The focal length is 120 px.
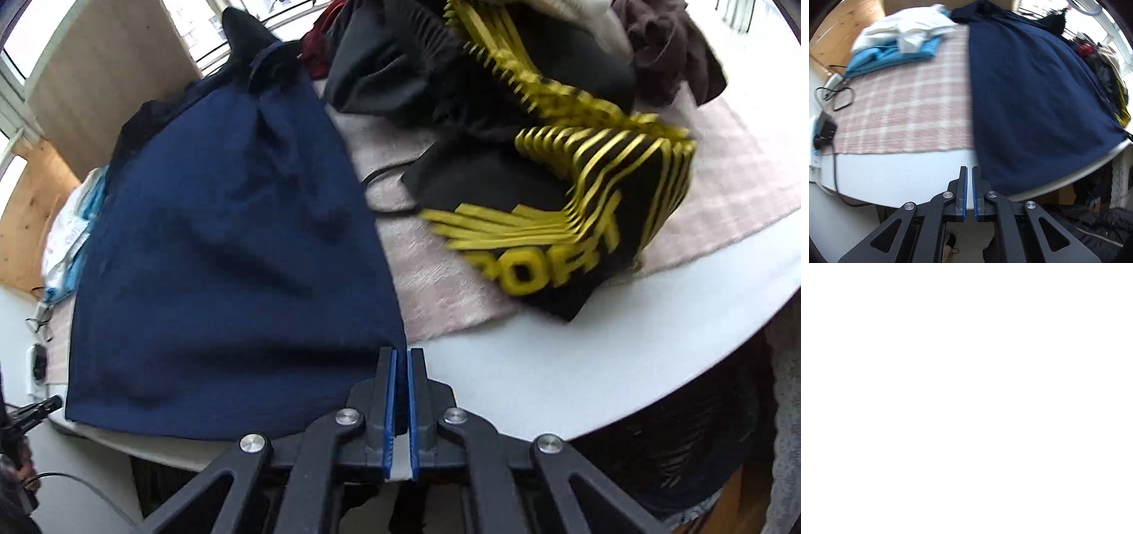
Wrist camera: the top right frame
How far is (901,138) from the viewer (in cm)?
18.7

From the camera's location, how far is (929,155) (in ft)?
0.591

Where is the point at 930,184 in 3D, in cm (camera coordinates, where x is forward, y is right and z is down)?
(16.9, -5.9, 7.4)

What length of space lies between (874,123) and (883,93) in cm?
7.2

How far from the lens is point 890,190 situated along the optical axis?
16.4cm

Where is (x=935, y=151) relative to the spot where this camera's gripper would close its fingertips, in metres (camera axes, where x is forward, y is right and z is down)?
(0.050, -0.052, -0.010)

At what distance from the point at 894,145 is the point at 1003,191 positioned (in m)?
0.181

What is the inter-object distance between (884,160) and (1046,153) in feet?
0.853

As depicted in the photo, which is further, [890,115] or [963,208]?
[890,115]

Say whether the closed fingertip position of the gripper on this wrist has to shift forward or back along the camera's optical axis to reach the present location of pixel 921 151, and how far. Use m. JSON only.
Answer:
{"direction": "forward", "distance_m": 0.050}

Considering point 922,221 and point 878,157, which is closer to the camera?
point 922,221

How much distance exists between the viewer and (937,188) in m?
0.168

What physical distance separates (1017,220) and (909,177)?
6.66 inches

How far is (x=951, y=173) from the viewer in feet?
0.569

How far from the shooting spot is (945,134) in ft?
0.613

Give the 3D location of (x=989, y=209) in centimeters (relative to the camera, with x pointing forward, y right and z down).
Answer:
(6.6, 1.2, 4.6)

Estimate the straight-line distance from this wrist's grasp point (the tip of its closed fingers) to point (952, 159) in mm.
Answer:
54

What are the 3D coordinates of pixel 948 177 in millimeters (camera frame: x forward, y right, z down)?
(172, -31, 61)

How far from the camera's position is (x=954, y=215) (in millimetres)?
63

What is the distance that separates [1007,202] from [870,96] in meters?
0.327

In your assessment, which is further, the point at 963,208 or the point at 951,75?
the point at 951,75

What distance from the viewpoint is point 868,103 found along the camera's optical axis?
0.686 feet

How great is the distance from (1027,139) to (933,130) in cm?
14.0

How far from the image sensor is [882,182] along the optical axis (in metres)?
0.166

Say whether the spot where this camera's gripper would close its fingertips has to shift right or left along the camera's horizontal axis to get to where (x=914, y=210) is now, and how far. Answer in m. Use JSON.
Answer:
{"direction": "left", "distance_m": 0.033}
